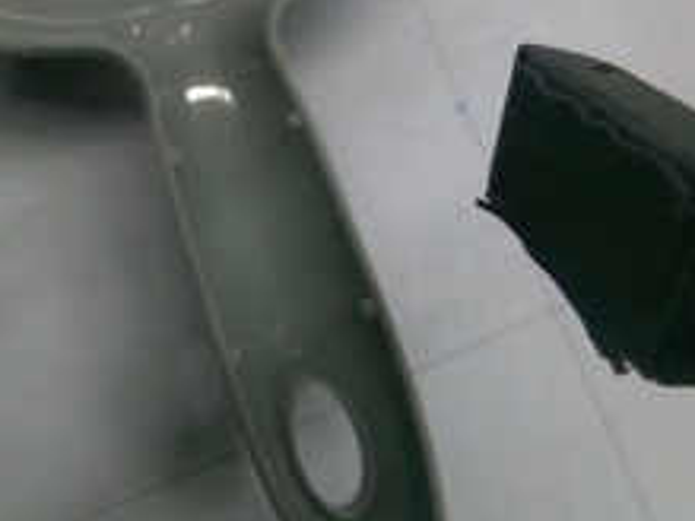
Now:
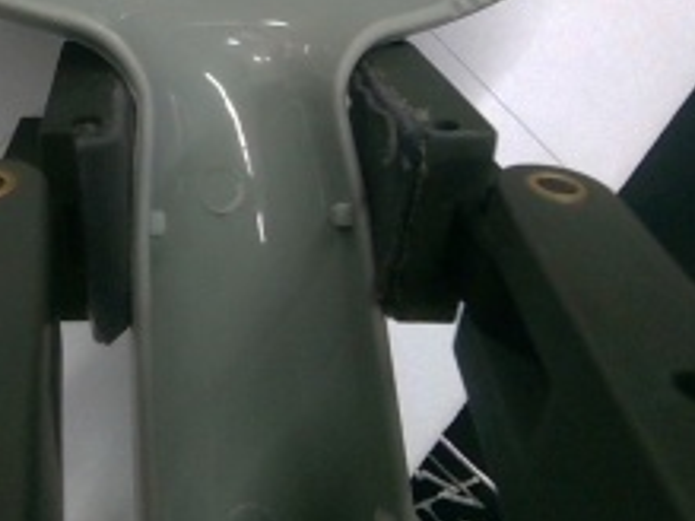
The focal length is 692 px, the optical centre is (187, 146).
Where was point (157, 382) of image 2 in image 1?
moved
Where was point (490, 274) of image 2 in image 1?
on the gripper
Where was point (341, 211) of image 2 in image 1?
moved
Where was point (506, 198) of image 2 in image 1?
on the gripper
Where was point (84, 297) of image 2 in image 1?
on the gripper
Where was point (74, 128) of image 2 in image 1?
on the gripper
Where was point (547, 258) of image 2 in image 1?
on the gripper
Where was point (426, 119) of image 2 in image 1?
on the gripper
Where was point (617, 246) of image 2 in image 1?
on the gripper
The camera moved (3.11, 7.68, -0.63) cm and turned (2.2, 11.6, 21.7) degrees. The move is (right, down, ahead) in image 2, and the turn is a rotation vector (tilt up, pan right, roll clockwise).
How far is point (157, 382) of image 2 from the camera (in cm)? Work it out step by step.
In image 1: it moved, so can't triangulate
Depth: about 8.0 cm
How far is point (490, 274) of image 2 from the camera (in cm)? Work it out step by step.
In image 1: it moves with the camera, so can't triangulate
Depth: about 7.5 cm
